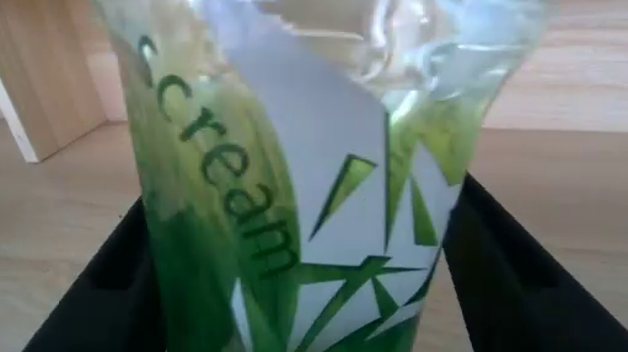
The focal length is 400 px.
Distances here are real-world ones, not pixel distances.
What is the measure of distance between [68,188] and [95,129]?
0.123 meters

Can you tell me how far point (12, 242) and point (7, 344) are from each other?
0.361 ft

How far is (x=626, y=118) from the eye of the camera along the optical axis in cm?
31.7

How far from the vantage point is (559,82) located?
0.313m

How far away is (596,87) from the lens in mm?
309

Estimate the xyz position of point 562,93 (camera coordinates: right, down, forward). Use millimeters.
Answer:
(188, -62, 317)

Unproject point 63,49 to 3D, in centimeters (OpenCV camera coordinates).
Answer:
(-25.8, -13.1, 39.1)

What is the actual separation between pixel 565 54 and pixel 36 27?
0.457 m

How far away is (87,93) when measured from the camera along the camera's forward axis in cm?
42.5

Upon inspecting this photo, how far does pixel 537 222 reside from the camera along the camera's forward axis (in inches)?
10.17

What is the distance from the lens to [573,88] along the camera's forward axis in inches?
12.33

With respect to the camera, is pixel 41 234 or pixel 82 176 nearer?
pixel 41 234

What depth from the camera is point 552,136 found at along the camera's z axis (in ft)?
1.086

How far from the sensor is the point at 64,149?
41.0cm

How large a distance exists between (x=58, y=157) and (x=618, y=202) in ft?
1.577

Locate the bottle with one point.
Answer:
(298, 172)

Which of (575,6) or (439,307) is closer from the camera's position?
(439,307)

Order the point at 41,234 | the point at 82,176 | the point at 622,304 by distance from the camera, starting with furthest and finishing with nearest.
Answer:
1. the point at 82,176
2. the point at 41,234
3. the point at 622,304
